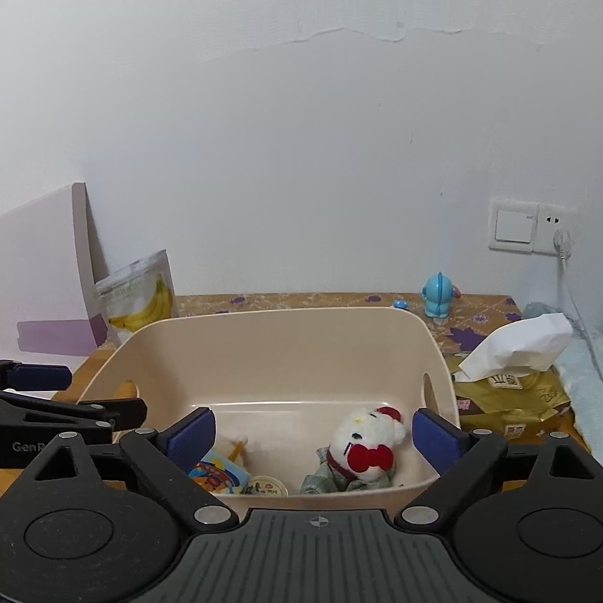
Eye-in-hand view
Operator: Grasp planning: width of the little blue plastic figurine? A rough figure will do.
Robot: 52 millimetres
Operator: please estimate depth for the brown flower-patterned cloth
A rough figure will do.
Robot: 509 millimetres
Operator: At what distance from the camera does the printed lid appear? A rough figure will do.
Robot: 270 millimetres
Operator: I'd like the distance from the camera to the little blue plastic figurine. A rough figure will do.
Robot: 503 millimetres
